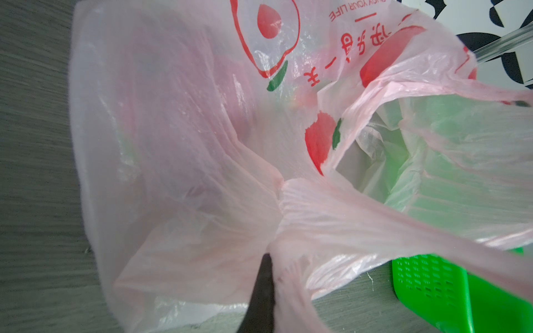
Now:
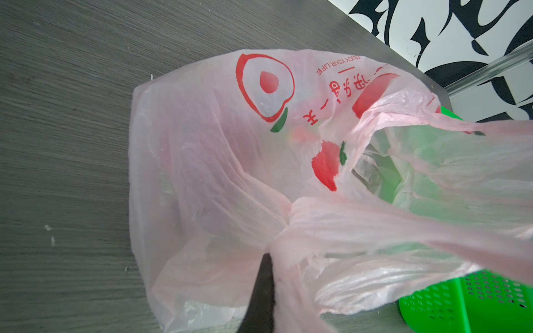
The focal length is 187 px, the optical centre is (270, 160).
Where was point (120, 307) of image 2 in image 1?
[80, 294]
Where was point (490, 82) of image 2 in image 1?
[499, 57]
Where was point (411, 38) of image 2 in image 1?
[426, 1]
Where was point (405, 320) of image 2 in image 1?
[397, 296]
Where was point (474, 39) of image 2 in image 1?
[493, 6]
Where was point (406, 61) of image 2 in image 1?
hidden
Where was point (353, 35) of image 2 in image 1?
out of view
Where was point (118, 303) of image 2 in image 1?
[76, 291]
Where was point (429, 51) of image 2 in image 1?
[443, 18]
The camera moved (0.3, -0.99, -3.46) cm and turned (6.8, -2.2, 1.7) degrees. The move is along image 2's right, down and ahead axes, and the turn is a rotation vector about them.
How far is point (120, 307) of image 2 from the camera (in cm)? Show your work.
Match in image 1: (80, 294)
Lens distortion: small, but non-square pixels can throw off triangulation
Depth by eye ~ 15.5 cm
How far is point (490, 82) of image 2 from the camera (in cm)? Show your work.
Match in image 1: (499, 57)
Lens distortion: small, but non-square pixels can throw off triangulation
Depth by eye ~ 66.2 cm
